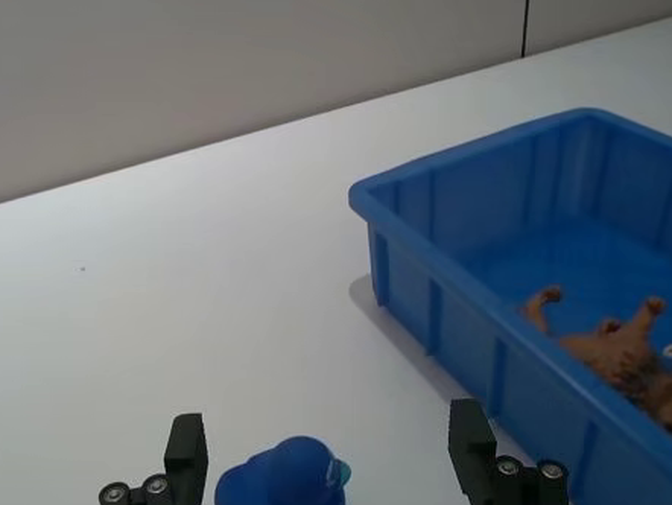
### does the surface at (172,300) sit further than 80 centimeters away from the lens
No

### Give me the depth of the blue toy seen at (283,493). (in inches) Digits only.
8.7

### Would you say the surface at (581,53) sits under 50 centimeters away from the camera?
No

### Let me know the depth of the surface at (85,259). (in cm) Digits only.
41.0

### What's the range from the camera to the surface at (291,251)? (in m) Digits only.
0.402

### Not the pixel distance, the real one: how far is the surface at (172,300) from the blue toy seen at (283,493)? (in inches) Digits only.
7.0

